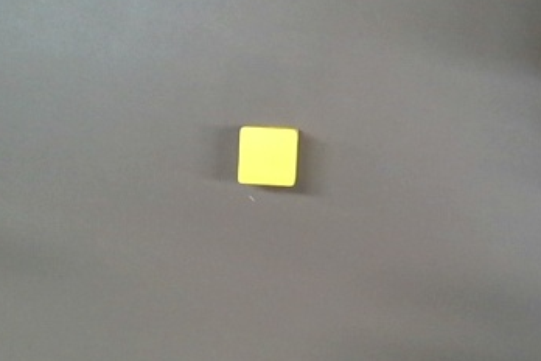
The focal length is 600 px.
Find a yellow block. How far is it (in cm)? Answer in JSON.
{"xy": [268, 150], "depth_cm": 52.0}
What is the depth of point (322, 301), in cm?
58.3
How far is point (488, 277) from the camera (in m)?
0.58
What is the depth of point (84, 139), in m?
0.57
